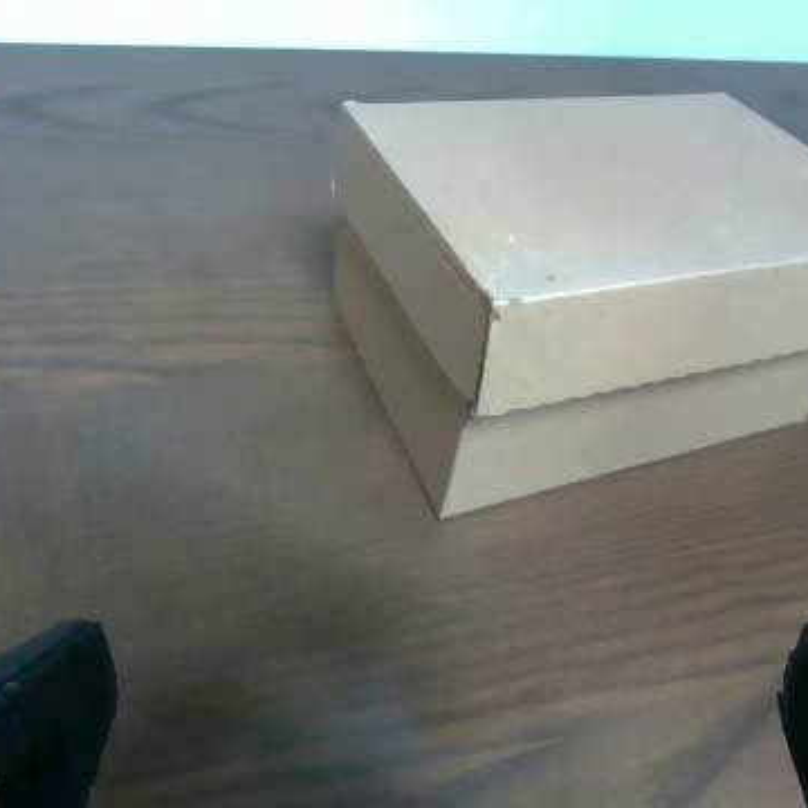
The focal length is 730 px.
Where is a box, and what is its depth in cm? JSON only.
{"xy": [625, 270], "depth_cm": 21.9}
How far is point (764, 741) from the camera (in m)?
0.233
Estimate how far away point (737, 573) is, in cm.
27.8
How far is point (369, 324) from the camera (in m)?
0.311
